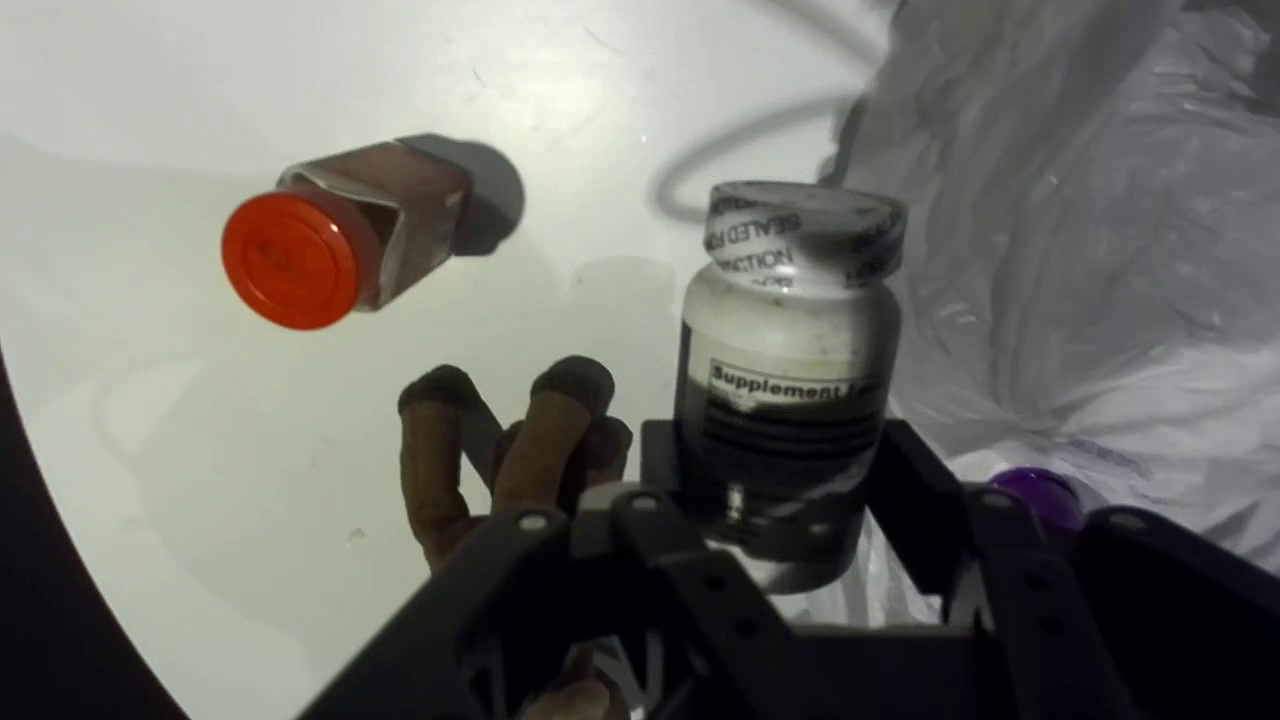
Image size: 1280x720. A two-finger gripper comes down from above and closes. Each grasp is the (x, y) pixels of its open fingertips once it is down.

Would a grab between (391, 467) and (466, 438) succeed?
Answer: Yes

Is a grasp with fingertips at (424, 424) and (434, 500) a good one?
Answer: No

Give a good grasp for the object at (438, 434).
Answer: [[389, 493], [479, 444]]

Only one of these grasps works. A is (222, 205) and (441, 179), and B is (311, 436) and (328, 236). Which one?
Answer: A

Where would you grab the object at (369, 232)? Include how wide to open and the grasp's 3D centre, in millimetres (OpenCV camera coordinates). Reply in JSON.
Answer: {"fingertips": [[349, 127], [352, 343]], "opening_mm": 75, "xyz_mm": [-98, -41, 247]}

